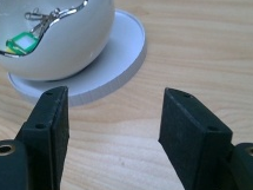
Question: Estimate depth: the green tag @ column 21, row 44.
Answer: Along the camera's viewing axis, the green tag @ column 21, row 44 is 26.3 cm out.

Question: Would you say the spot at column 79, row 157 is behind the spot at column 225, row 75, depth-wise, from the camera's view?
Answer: No.

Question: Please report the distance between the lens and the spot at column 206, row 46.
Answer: From the viewpoint of this photo, the spot at column 206, row 46 is 28.4 cm away.

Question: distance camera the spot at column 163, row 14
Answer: The spot at column 163, row 14 is at a depth of 34.0 cm.

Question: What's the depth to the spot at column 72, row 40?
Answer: The depth of the spot at column 72, row 40 is 20.7 cm.

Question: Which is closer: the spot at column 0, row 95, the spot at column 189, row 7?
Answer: The nearer to the camera, of the spot at column 0, row 95 and the spot at column 189, row 7, is the spot at column 0, row 95.

